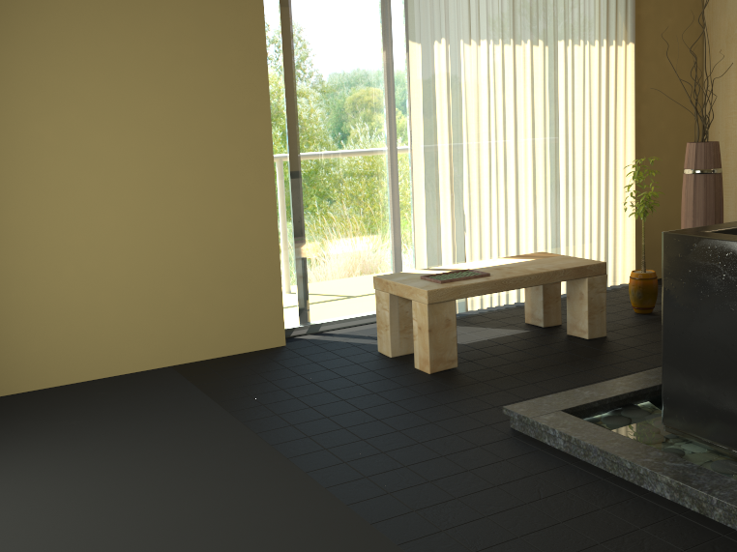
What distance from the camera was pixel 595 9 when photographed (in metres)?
5.37

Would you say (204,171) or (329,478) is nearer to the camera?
(329,478)

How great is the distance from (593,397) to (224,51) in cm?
247

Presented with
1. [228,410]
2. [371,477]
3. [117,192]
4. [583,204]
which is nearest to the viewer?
[371,477]

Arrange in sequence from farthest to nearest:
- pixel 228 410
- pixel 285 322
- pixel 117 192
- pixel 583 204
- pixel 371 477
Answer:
pixel 583 204 > pixel 285 322 > pixel 117 192 > pixel 228 410 > pixel 371 477

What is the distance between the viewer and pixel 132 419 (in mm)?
3619

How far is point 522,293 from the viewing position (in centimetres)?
538

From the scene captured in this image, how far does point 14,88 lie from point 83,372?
137cm

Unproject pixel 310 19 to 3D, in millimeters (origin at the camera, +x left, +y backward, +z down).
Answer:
(317, -4695, -1414)

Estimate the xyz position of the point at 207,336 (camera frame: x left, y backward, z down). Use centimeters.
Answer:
(83, -447, 31)

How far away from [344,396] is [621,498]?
1.43 meters

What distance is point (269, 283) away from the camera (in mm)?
4602

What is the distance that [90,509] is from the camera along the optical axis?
276 cm

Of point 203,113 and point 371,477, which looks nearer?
point 371,477

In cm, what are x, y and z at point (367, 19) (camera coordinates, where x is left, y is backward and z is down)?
(1, -486, -146)

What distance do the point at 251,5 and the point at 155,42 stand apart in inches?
21.4

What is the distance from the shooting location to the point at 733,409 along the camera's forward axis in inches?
111

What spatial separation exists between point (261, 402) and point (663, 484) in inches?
69.5

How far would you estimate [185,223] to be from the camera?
4336 mm

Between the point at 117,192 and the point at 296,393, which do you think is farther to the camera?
the point at 117,192

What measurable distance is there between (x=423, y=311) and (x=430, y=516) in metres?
1.52

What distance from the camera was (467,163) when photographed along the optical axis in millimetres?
5078

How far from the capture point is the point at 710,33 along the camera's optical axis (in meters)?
5.88
